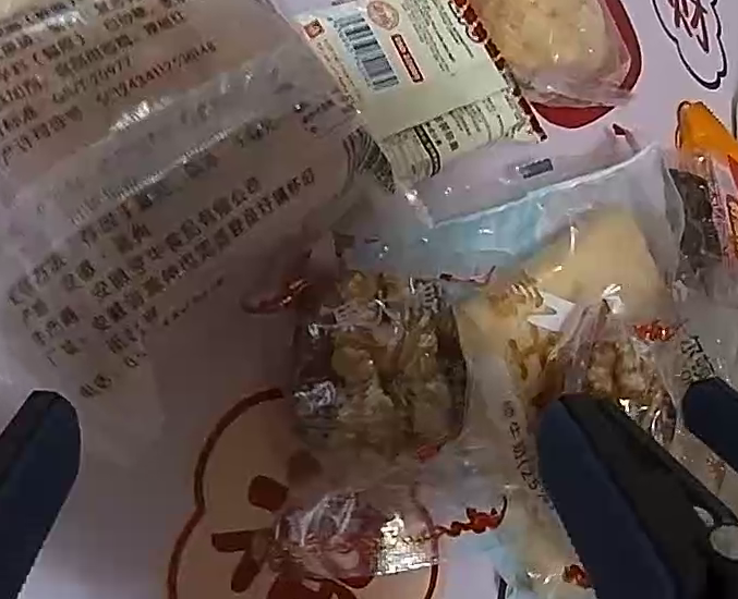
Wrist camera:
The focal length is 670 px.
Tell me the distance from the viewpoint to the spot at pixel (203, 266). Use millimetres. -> It's 124 mm away.
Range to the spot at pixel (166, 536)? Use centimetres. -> 15.3 cm from the camera.
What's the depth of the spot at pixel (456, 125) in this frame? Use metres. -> Looks like 0.199 m.
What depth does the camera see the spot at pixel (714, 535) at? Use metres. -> I'd say 0.078 m.
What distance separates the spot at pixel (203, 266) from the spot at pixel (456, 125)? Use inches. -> Around 4.2 in.
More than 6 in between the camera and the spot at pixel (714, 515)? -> No
